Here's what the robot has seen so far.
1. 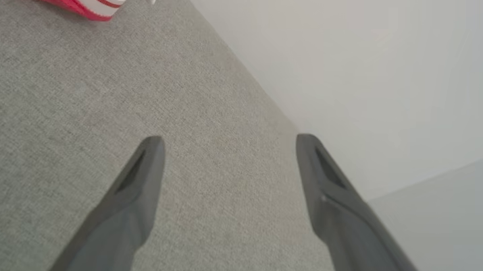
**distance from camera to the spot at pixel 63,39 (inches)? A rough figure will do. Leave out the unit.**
8

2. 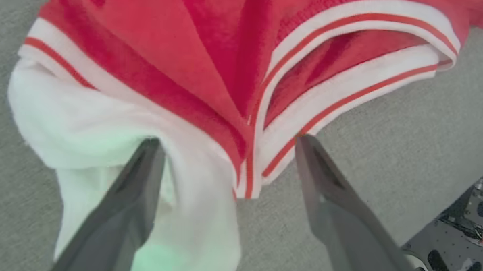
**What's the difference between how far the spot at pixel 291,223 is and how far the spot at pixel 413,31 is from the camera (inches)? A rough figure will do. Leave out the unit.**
1

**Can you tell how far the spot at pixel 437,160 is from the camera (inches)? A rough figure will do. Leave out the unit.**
9

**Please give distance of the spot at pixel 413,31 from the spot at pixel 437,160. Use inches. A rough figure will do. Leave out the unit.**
4

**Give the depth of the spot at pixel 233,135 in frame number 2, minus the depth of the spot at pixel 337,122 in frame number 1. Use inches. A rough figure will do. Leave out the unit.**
-23

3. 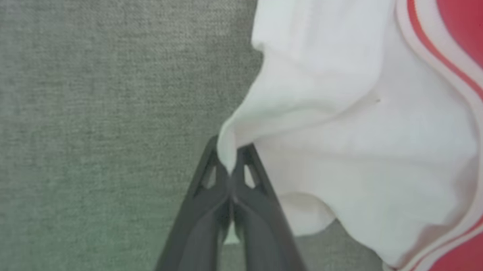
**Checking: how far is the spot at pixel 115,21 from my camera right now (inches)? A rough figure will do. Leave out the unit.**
4

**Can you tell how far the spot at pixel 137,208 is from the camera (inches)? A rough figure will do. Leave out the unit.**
5

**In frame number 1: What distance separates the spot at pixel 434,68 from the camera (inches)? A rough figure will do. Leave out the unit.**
24

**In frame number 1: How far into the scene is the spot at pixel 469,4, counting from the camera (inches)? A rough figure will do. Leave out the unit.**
20

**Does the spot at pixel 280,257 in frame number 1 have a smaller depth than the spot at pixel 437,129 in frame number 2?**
no

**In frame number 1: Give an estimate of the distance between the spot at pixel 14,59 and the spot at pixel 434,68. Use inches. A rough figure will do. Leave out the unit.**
25

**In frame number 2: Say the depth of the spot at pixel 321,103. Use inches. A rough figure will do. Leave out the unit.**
7

